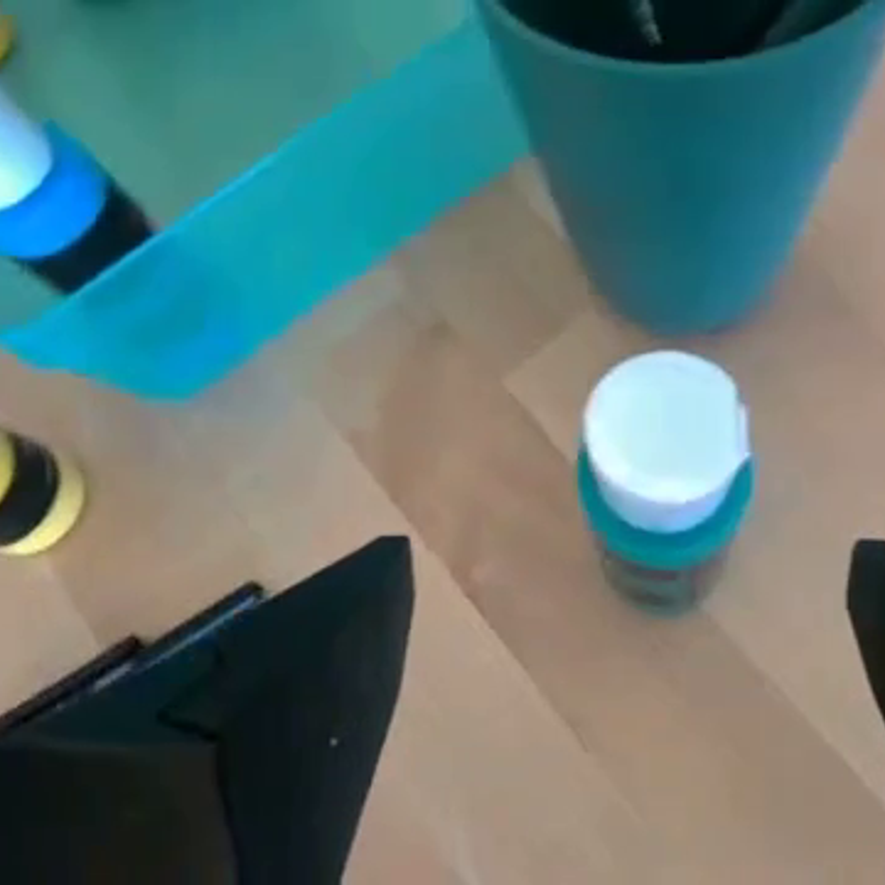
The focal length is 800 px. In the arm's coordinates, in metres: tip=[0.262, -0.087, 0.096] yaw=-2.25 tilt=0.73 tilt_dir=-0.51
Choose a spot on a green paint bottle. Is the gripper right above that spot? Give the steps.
Green paint bottle: pixel (660, 468)
Spot straight below the gripper: (665, 653)
Gap right in the image ~ 0.002 m
Gap up in the image ~ 0.020 m
Image right, in the arm's axes = (cos(yaw), sin(yaw)) = (cos(-2.25), sin(-2.25)) = (-0.628, -0.778)
Image up, in the arm's axes = (-sin(yaw), cos(yaw)) = (0.778, -0.628)
Move = gap right * image right + gap up * image up = 0.002 * (-0.628, -0.778) + 0.020 * (0.778, -0.628) = (0.014, -0.014) m
Target = tip + move = (0.262, -0.087) + (0.014, -0.014) = (0.276, -0.101) m
Distance to move = sqrt(0.014**2 + (-0.014)**2) = 0.01980 m
Lined up (within 0.02 m)? 0.01980 < 0.02, so yes
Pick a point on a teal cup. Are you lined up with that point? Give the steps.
Teal cup: pixel (679, 148)
Spot straight below the gripper: (665, 653)
Gap right in the image ~ 0.008 m
Gap up in the image ~ 0.080 m
Image right, in the arm's axes = (cos(yaw), sin(yaw)) = (cos(-2.25), sin(-2.25)) = (-0.628, -0.778)
Image up, in the arm's axes = (-sin(yaw), cos(yaw)) = (0.778, -0.628)
Move = gap right * image right + gap up * image up = 0.008 * (-0.628, -0.778) + 0.080 * (0.778, -0.628) = (0.057, -0.056) m
Target = tip + move = (0.262, -0.087) + (0.057, -0.056) = (0.319, -0.143) m
Distance to move = sqrt(0.057**2 + (-0.056)**2) = 0.080 m
Lined up (within 0.02 m)? 0.080 >= 0.02, so no
